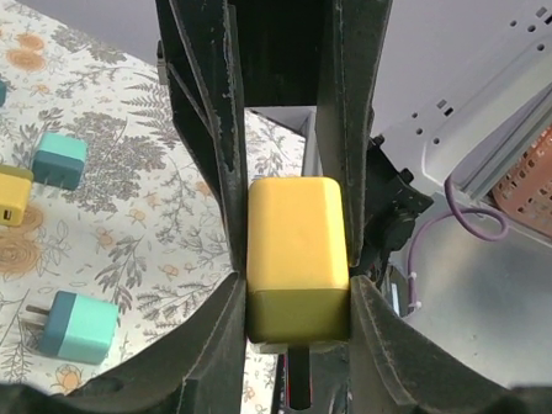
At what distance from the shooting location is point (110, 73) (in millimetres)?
667

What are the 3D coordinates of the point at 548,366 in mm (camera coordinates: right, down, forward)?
(340, 199, 633)

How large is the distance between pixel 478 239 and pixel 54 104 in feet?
1.970

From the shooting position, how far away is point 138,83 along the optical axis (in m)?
0.676

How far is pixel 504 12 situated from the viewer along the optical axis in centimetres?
69.8

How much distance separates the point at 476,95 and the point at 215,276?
0.934 ft

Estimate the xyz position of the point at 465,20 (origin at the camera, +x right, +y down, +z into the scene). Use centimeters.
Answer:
(26.0, -25.6, 71.2)

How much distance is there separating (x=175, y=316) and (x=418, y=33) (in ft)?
1.711

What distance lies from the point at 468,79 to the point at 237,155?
361 mm

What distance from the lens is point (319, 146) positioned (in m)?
0.175

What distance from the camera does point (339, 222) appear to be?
0.142 metres

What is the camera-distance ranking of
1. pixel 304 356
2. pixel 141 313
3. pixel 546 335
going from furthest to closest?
pixel 546 335
pixel 141 313
pixel 304 356

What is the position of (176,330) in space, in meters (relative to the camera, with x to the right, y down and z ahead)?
(-0.018, 0.023, 0.100)

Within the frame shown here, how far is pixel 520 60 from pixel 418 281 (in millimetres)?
304

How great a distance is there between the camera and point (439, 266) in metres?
0.685

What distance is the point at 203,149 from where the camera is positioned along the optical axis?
187mm

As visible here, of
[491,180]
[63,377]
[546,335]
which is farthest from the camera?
[491,180]

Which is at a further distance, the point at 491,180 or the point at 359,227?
the point at 491,180

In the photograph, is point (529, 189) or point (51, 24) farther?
point (529, 189)

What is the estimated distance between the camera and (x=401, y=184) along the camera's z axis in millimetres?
460

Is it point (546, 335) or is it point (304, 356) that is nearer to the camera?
point (304, 356)

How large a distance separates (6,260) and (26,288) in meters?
0.030

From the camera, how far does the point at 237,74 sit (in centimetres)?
15.5
